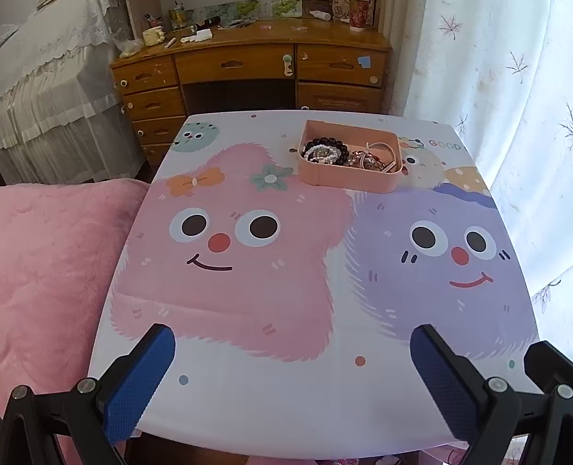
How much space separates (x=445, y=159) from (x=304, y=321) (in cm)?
45.2

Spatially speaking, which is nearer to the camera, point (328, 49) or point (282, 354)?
point (282, 354)

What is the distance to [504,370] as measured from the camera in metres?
0.265

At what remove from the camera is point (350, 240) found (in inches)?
15.89

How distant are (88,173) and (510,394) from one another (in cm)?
186.9

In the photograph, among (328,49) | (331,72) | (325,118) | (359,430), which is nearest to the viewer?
(359,430)

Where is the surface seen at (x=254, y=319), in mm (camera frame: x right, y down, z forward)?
(-41, 110, 339)

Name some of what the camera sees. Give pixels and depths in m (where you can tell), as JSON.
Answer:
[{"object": "table", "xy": [278, 401], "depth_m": 0.279}, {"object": "wooden desk", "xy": [251, 63], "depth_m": 0.939}, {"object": "pink tray", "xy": [349, 180], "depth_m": 0.448}, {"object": "pink blanket", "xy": [18, 282]}, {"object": "white curtain", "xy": [552, 114]}]

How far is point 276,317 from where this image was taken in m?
0.341

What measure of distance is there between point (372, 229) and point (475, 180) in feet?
0.941

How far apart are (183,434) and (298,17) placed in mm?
1570

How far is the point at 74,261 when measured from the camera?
21.87 inches

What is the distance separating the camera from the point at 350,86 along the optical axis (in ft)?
3.180

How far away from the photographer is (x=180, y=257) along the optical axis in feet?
1.307

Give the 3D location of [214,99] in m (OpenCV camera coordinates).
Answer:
(-0.362, -0.668, 1.269)

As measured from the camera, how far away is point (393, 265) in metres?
0.375

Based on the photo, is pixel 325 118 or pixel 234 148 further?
pixel 325 118

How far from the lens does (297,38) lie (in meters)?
0.847
